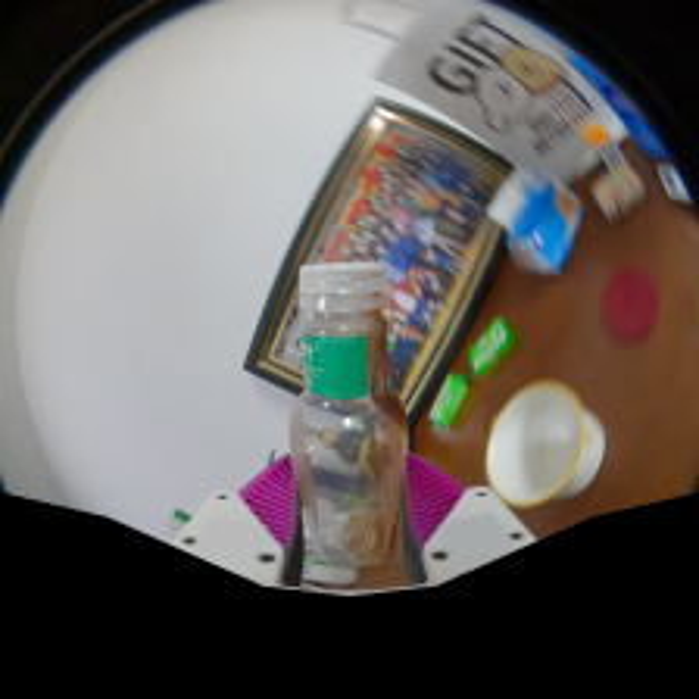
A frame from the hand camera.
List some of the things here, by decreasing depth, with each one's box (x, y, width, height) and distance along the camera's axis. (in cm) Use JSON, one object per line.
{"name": "framed group photo", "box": [243, 100, 269, 324], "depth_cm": 41.7}
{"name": "green candy packet", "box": [431, 374, 37, 54], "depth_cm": 40.7}
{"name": "green candy packet", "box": [468, 318, 47, 60], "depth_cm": 35.5}
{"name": "blue and white package", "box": [506, 172, 78, 103], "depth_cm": 26.9}
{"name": "white bowl", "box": [487, 381, 118, 128], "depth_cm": 17.4}

